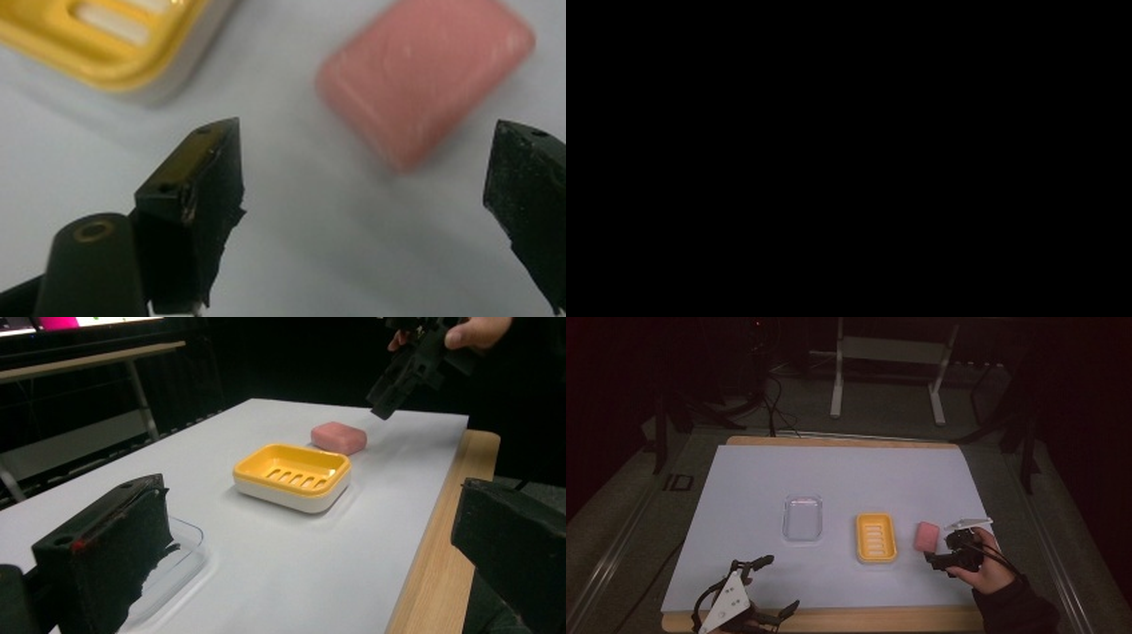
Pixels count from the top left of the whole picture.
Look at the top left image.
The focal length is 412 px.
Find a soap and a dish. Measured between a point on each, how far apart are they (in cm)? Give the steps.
Soap: at (425, 65), depth ≈ 15.2 cm
Dish: at (38, 46), depth ≈ 15.2 cm
Difference across the image ≈ 14.4 cm
Depth difference = 15.2 - 15.2 = 0.0 cm
Total distance = √(difference across the image² + depth difference²) = √(14.4² + 0.0²) = 14.4 cm
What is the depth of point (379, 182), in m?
0.17
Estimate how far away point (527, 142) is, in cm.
8.6
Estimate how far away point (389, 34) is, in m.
0.16
